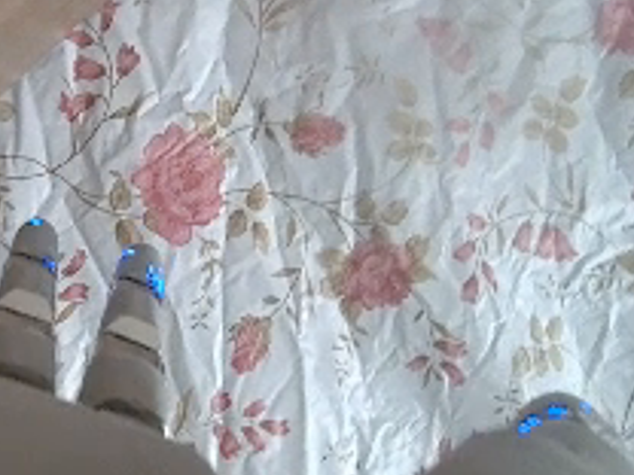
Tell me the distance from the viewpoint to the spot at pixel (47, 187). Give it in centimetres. 49.2 centimetres
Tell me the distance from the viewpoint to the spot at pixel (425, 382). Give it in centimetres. 62.5 centimetres
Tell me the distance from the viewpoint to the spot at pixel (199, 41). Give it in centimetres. 54.5 centimetres
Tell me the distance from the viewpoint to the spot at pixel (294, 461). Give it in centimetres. 56.9 centimetres
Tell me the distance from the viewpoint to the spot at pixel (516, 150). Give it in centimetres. 64.7 centimetres
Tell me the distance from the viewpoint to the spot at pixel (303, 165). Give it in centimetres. 58.3 centimetres
